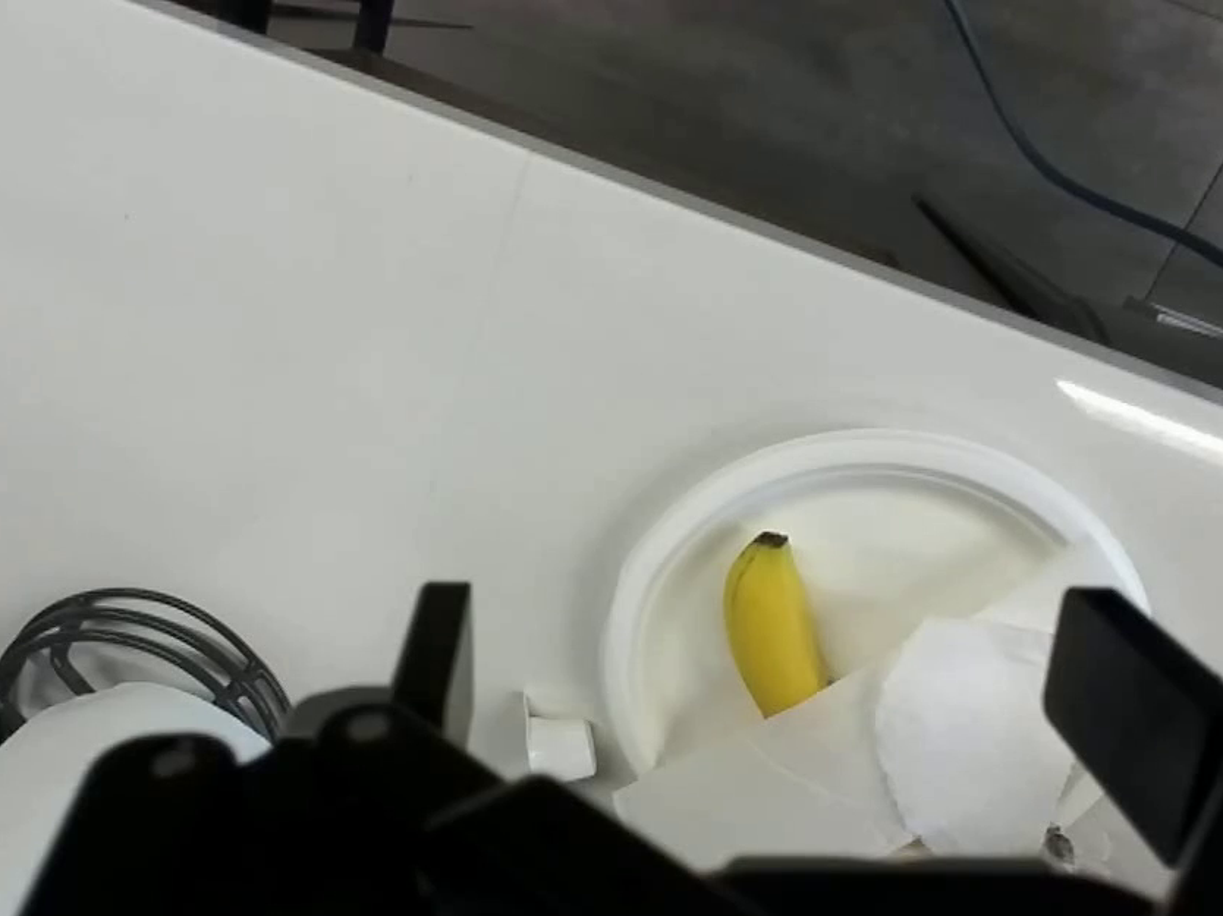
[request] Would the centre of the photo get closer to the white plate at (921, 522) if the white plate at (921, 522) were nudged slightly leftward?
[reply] Yes.
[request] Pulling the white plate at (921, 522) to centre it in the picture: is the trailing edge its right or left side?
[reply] Right.
